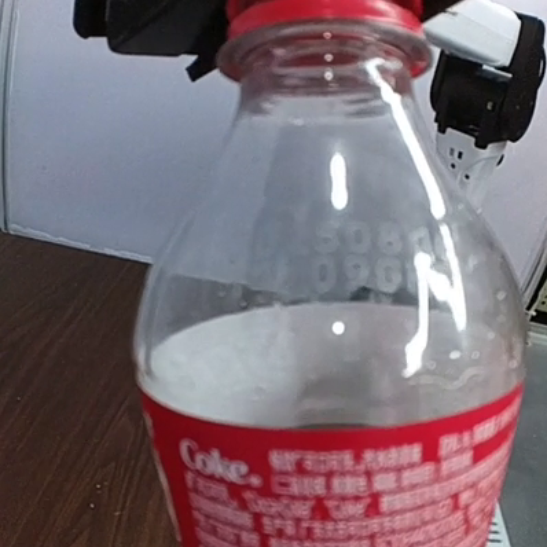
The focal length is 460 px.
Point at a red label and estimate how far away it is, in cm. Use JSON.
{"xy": [366, 520], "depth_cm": 5.0}
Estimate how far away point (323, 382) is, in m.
0.050
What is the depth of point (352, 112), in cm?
6.1
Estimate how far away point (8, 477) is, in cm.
33.2
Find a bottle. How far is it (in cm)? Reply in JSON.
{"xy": [333, 327], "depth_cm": 5.2}
